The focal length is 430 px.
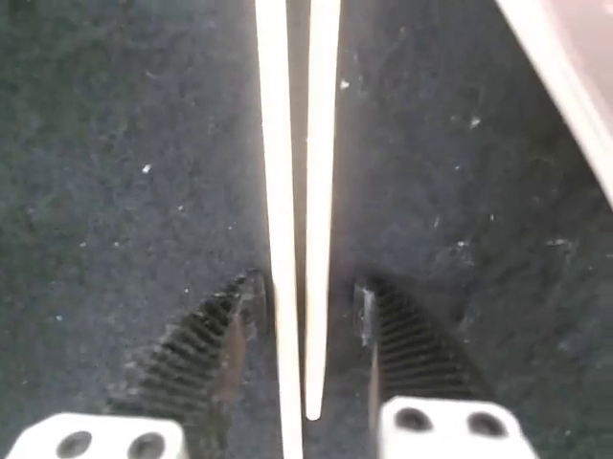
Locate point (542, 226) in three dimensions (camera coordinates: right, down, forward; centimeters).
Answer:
(6.3, 0.1, 11.3)

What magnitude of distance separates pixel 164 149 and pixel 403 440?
81mm

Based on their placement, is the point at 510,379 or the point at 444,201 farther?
the point at 510,379

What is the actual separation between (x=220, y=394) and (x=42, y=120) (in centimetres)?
7.6

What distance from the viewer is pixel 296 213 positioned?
0.375 ft

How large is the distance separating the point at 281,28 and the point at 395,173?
43mm

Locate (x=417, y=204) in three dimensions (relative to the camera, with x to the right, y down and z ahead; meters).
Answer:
(0.030, -0.005, 0.111)

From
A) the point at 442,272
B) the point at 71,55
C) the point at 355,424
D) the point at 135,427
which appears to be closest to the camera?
the point at 135,427

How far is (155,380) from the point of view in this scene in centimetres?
8.8

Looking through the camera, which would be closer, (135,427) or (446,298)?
(135,427)

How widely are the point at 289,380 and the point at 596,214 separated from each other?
3.82 inches

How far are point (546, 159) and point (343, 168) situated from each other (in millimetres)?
49

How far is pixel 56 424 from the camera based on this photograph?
76 mm

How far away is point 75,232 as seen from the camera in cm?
11.5

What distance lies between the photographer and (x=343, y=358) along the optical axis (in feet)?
0.435

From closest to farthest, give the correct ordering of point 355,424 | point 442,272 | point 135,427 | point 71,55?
point 135,427
point 71,55
point 442,272
point 355,424

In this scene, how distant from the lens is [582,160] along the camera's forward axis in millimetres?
106

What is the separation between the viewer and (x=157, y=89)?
0.327ft

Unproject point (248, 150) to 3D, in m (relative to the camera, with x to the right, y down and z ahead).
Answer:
(-0.013, -0.018, 0.106)

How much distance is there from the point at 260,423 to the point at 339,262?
65 mm

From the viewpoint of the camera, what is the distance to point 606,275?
0.383 feet

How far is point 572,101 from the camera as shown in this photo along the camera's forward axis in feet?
0.322

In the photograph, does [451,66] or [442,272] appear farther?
[442,272]
